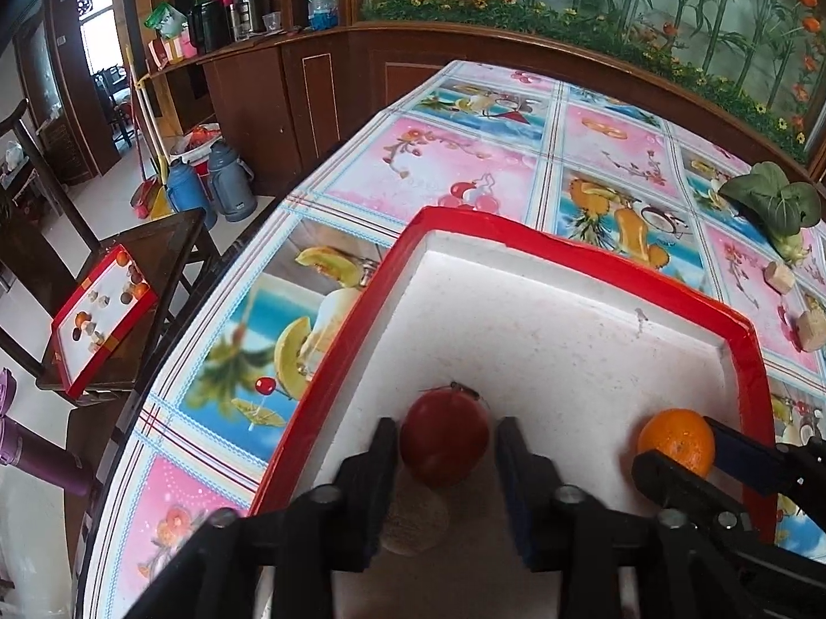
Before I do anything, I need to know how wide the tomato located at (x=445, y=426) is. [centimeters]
Approximately 2.6 centimeters.
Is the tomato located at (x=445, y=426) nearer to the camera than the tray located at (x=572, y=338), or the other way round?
The tomato.
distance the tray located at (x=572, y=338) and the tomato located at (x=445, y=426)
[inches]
Approximately 3.5 inches.
